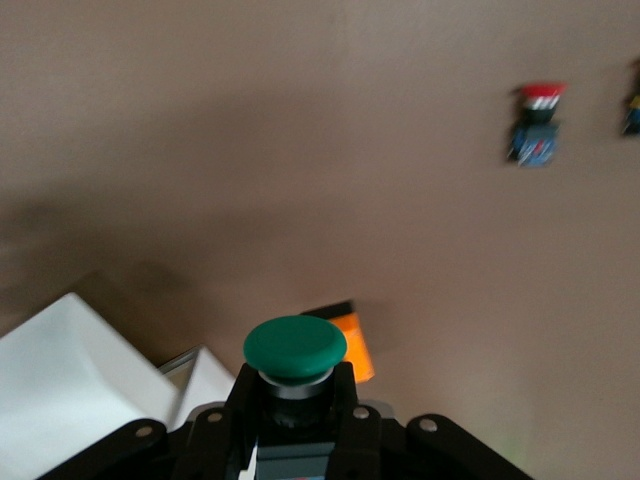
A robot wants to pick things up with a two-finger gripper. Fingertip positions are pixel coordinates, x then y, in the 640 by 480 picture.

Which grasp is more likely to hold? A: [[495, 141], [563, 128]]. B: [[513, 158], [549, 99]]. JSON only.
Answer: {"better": "A", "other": "too_narrow"}

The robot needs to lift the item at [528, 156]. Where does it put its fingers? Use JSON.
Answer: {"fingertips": [[513, 165], [552, 78]]}

